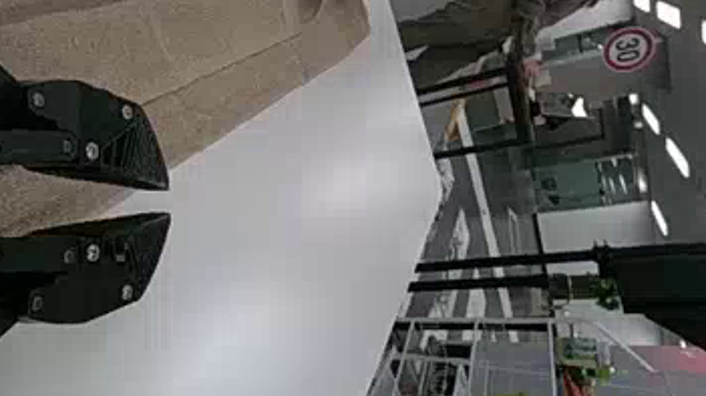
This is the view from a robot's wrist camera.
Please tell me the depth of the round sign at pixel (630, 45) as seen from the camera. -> 4.295 m
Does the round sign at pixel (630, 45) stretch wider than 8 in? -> yes
